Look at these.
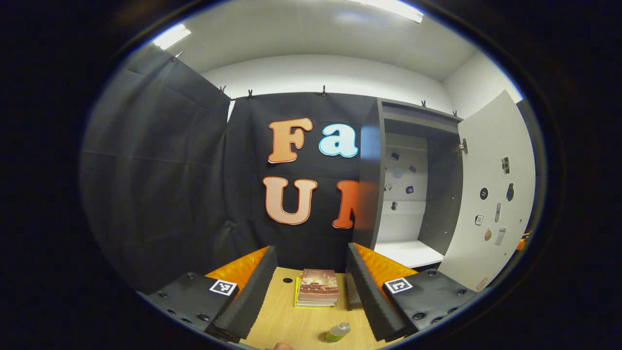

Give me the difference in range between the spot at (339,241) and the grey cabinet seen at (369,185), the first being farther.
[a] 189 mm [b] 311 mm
b

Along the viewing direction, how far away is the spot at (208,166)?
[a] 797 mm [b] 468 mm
a

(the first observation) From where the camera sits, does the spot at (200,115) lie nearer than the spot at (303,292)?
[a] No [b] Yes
a

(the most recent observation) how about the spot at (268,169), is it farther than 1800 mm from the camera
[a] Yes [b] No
b

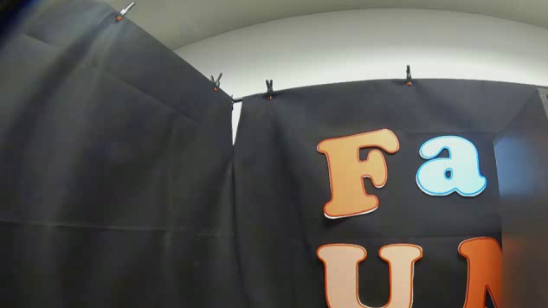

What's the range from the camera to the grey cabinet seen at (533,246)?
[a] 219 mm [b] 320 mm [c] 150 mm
b

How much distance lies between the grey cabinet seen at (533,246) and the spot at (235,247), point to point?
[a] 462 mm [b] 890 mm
b

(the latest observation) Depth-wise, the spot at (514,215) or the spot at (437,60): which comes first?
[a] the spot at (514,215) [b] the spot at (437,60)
a

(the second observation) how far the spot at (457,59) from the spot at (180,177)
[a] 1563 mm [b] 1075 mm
a

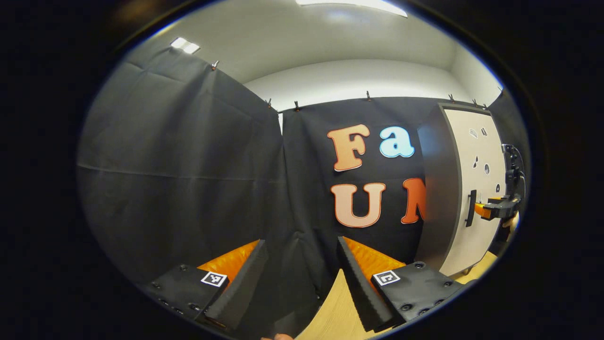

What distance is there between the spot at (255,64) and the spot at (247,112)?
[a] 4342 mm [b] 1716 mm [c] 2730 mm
b

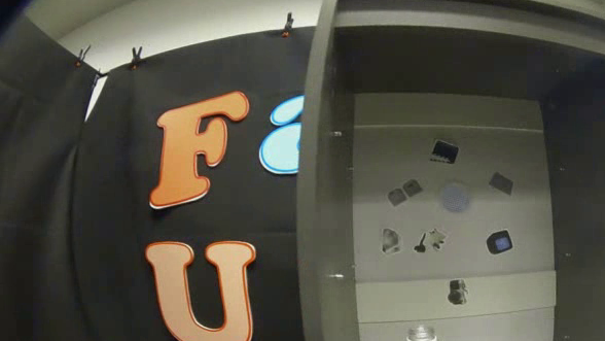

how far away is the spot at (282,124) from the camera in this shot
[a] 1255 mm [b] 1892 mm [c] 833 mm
c

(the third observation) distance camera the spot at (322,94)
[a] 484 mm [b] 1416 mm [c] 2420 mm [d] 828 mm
b

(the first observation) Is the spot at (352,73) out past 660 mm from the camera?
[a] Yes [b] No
a

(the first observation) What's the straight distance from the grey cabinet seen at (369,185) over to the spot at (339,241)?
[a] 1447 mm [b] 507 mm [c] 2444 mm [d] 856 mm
b

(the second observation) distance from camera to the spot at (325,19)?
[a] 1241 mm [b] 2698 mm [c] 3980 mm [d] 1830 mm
d

